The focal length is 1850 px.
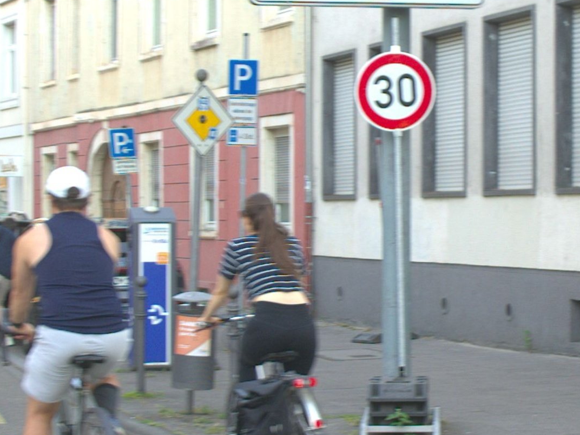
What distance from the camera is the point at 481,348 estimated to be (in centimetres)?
2119

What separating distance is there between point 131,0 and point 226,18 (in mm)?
5894

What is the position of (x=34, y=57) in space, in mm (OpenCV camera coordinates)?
(-6346, -3942, 45987)

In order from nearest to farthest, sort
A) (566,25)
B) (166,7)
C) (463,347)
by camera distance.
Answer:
(566,25) < (463,347) < (166,7)

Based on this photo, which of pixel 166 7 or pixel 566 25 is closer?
pixel 566 25

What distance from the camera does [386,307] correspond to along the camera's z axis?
25088mm

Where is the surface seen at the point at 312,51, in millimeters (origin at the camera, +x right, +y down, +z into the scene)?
(348, -2466, 27844)

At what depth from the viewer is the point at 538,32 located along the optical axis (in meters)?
21.0

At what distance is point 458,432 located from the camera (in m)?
13.2

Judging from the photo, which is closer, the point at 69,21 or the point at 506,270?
the point at 506,270

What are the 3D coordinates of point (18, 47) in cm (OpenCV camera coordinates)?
(-680, -423, 4634)

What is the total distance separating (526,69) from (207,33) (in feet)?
39.6

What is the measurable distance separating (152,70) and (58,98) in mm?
8300

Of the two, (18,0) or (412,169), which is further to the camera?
(18,0)

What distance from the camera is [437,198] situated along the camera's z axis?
23.3 meters

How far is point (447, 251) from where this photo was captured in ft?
74.7

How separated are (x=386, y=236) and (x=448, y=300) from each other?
237cm

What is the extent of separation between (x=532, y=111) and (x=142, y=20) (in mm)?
16474

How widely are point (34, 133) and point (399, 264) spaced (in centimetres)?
2205

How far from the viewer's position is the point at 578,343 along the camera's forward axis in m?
19.7

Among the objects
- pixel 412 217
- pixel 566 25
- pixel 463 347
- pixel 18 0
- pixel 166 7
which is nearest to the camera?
pixel 566 25

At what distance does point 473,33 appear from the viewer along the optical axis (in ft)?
73.9

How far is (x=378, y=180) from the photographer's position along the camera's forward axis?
25.2 m
